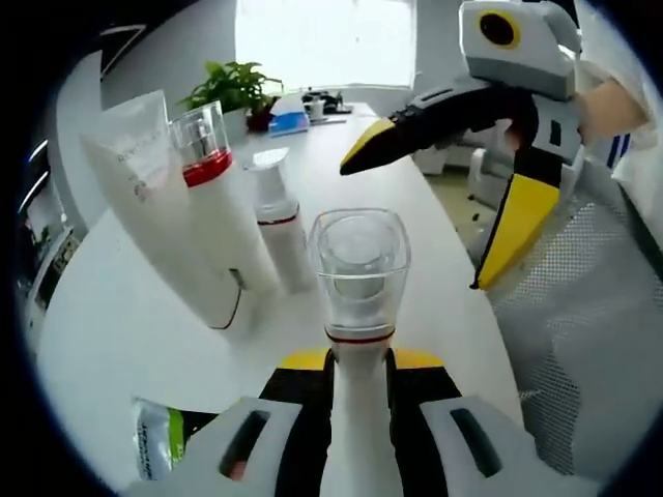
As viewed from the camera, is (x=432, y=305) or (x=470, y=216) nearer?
(x=432, y=305)

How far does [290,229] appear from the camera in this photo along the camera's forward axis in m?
0.140

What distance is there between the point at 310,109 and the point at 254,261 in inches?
35.61

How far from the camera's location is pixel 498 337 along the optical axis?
0.498 feet

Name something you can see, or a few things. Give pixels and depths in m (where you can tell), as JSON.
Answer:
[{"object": "matte squeeze tube", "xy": [166, 223], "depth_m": 0.076}, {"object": "white bottle", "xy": [359, 311], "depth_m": 0.071}, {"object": "red-collared pump bottle", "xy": [212, 197], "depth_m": 0.111}, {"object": "white table", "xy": [113, 311]}, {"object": "small foam pump bottle", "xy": [279, 223], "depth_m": 0.133}]

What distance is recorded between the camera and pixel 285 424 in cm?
4.9

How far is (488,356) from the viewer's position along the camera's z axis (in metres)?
0.141

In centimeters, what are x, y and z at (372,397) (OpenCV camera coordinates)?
(1.3, 9.8, 12.8)

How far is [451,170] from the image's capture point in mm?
2077

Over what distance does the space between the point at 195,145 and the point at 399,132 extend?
130mm

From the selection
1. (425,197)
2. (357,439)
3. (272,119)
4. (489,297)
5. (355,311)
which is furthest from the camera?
(272,119)

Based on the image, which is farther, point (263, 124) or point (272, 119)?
point (263, 124)

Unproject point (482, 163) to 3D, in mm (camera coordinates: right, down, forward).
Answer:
(808, -582, 1119)

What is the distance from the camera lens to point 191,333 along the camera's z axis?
155 mm

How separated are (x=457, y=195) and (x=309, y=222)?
1.782 metres

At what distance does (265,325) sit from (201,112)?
169 millimetres

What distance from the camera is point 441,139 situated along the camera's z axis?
124mm

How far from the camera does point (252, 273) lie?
16.6 centimetres
